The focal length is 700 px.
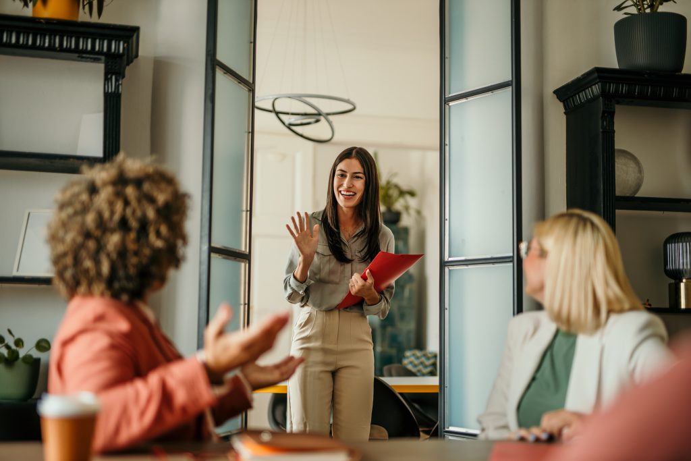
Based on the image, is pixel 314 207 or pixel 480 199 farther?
pixel 314 207

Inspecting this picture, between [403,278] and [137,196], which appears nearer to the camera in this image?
[137,196]

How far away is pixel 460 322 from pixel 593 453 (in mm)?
2508

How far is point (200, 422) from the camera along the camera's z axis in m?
1.27

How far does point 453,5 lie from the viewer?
3328 millimetres

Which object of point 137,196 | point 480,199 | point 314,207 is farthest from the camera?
point 314,207

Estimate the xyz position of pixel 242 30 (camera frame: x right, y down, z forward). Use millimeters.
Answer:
(-462, -898, 3143)

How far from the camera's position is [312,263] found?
9.31 feet

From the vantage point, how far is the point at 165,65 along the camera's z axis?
3025 millimetres

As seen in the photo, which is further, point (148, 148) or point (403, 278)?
point (403, 278)

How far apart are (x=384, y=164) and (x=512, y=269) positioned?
12.6 ft

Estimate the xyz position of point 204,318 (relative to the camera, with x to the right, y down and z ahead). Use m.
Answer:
(-0.55, 0.34, 2.73)

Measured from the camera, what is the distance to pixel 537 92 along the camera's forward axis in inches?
128

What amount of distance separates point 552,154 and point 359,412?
150cm

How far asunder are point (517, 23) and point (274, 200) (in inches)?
135

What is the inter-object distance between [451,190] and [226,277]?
1.12 m

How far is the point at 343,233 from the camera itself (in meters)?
2.90

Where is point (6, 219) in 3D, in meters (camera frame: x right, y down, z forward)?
(-1.39, -0.05, 2.87)

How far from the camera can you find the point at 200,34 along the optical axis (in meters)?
3.03

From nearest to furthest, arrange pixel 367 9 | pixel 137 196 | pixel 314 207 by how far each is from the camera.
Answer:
pixel 137 196, pixel 367 9, pixel 314 207

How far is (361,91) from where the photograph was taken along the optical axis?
6141mm

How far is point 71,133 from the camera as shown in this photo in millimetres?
2928

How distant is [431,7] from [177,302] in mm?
3172
